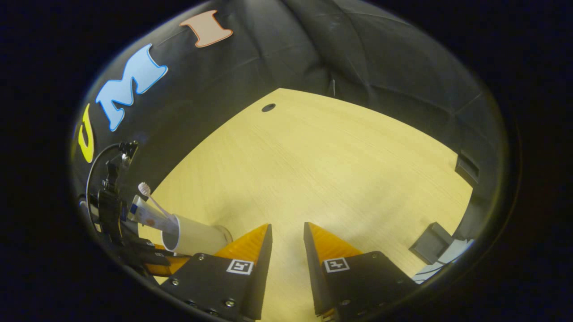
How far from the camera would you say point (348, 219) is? 7.0 inches
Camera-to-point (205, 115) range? 19.1 inches
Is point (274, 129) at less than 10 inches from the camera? No
